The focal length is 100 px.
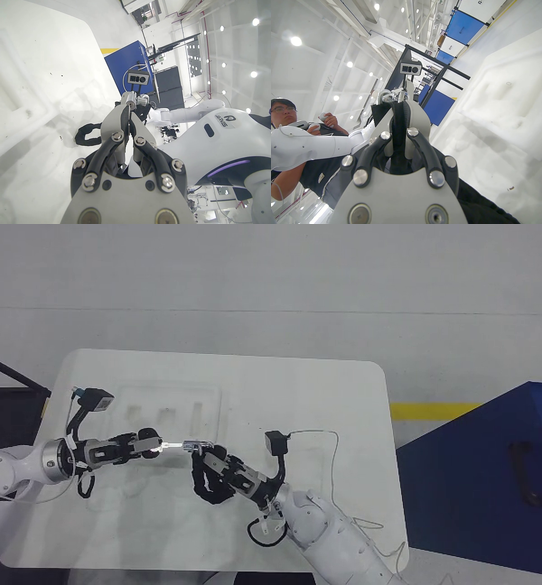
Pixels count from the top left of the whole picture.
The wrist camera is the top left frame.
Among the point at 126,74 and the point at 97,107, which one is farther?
the point at 126,74

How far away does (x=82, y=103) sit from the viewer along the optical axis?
0.377 metres

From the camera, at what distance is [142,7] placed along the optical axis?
4.997 m

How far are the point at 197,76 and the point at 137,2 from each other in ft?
16.363

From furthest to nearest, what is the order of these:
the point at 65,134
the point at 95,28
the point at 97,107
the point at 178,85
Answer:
the point at 178,85 > the point at 95,28 > the point at 97,107 > the point at 65,134

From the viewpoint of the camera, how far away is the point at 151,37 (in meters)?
6.008

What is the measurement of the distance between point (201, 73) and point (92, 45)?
7.204m

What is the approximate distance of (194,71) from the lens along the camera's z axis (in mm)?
5871

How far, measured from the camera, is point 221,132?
324 millimetres

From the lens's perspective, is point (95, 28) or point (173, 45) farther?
point (173, 45)

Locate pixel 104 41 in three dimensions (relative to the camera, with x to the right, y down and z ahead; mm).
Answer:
(-531, -1487, 2041)

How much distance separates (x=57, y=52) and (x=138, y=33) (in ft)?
21.721

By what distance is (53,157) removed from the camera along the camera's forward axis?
241 mm

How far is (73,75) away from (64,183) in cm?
34.2

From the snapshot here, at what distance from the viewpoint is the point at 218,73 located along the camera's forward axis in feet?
16.453

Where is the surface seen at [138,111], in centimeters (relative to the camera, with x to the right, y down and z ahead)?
(1.7, -0.5, 20.2)

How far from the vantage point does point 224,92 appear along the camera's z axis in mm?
4910

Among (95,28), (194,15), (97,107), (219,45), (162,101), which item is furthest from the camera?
(194,15)

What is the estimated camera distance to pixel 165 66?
590.9 cm

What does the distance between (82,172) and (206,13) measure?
769.3 cm

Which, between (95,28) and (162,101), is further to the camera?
(162,101)

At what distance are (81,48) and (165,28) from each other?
24.280 feet

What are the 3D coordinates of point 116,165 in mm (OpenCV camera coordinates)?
(-12, 47, 91)
